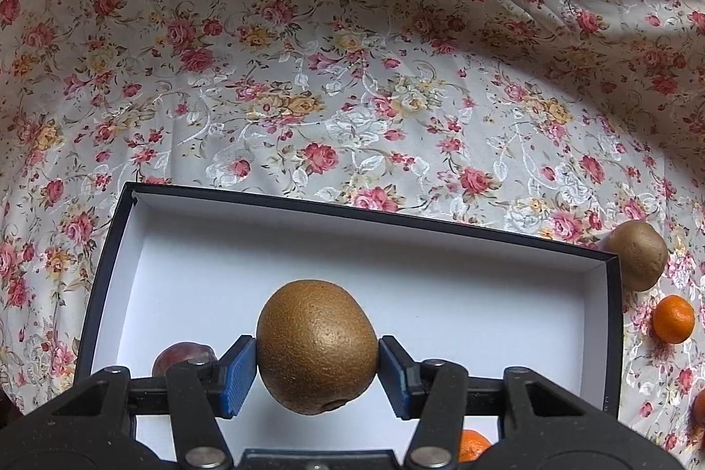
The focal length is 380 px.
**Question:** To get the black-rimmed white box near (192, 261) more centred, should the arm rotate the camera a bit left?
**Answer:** yes

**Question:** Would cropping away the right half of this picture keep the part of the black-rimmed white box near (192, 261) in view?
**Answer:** yes

